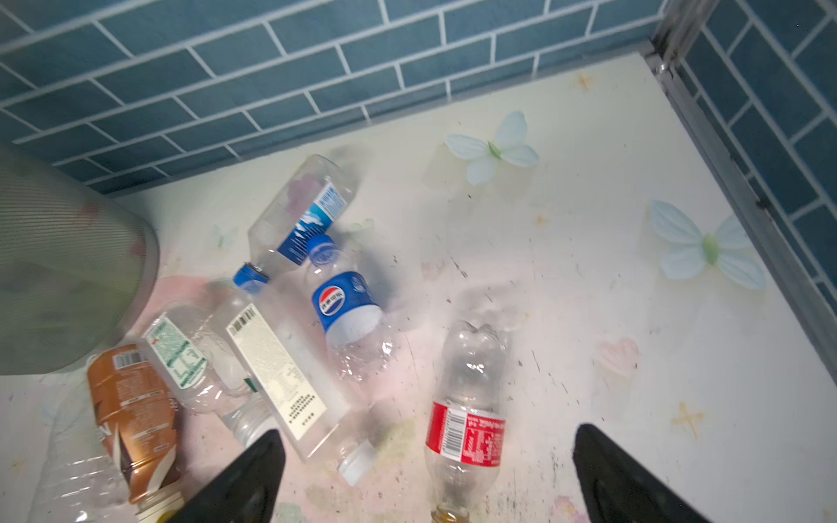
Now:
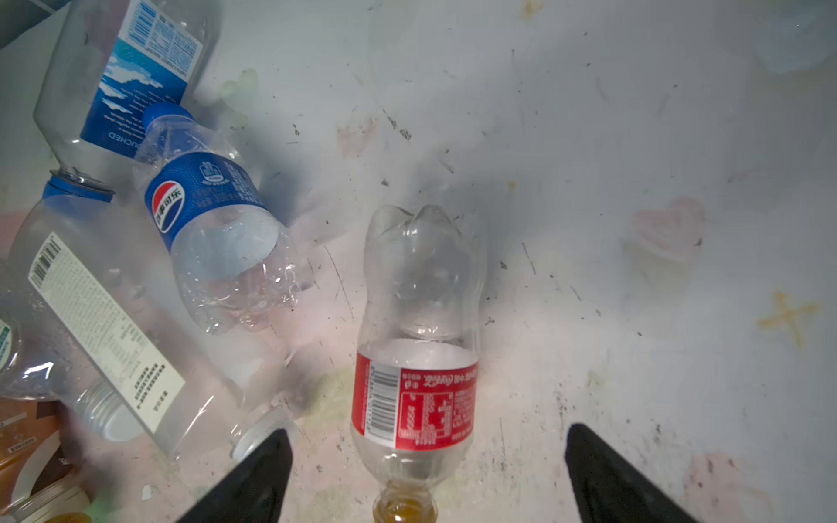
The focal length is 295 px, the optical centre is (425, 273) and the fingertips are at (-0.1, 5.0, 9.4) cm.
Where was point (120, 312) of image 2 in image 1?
[289, 358]
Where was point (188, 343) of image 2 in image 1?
[325, 384]
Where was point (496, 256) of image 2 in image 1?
[516, 357]
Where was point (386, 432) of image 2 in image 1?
[455, 451]
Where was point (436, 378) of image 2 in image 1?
[485, 422]
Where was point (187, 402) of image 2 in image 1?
[325, 422]
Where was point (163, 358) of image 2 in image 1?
[313, 391]
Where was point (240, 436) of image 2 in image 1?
[346, 455]
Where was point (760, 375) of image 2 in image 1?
[675, 455]
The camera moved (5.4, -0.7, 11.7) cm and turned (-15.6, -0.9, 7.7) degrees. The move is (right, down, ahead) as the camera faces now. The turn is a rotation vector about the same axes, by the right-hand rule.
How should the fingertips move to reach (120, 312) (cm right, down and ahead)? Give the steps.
In image 1: (289, 358)
Lens distortion: small
With the camera's turn undone = (289, 358) rotated by (15.6, 0.9, -7.7) degrees = (307, 291)
Shift in x = 307 - 120 = 187 px
Pixels from centre = 307 - 425 = -118 px
Depth = (focal length × move right - pixels from centre × move ahead) / shift = (295 × 5.4 - (-118) × 11.7) / 187 = (1593 - (-1380.6)) / 187 = 2973.6 / 187 = 15.9 cm
Right of the camera ≈ -16.5 cm
Down from the camera ≈ 1.9 cm
From the fingertips = (right, down, depth) - fingertips = (-16.5, 1.9, 15.9) - (-0.1, 5.0, 9.4) = (-16.4, -3.1, 6.5) cm
Between the fingers? no
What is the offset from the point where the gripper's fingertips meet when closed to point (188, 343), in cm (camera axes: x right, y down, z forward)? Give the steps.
In image 1: (325, 384)
Lens distortion: small
With the camera's turn undone = (325, 384) rotated by (15.6, 0.9, -7.7) degrees = (346, 310)
Shift in x = 346 - 188 = 158 px
Pixels from centre = 346 - 425 = -79 px
Depth = (focal length × move right - pixels from centre × move ahead) / shift = (295 × 5.4 - (-79) × 11.7) / 158 = (1593 - (-924.3)) / 158 = 2517.3 / 158 = 15.9 cm
Right of the camera ≈ -12.9 cm
Down from the camera ≈ 3.5 cm
From the fingertips = (right, down, depth) - fingertips = (-12.9, 3.5, 15.9) - (-0.1, 5.0, 9.4) = (-12.8, -1.5, 6.5) cm
Between the fingers? no
